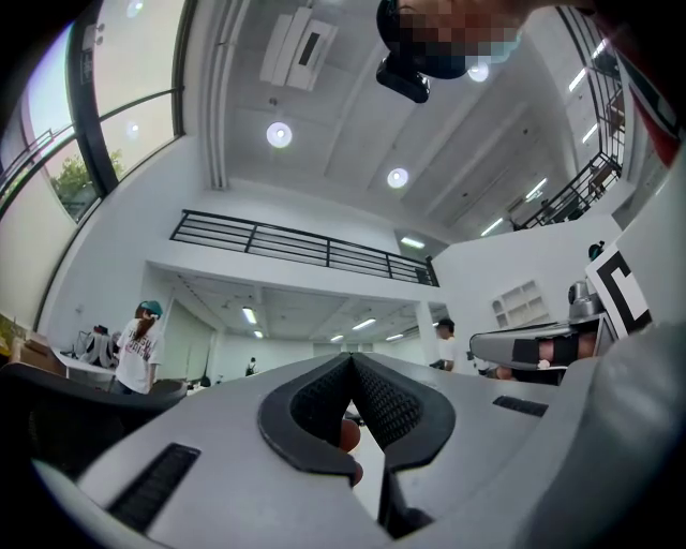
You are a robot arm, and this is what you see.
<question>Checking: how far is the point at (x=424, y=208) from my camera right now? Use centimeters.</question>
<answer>I'd estimate 563.3 cm.</answer>
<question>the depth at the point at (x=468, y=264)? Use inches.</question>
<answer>It's roughly 125.8 in from the lens.</answer>
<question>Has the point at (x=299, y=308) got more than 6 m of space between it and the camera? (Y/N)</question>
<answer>N</answer>
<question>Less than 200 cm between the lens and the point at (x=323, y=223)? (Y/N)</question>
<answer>N</answer>
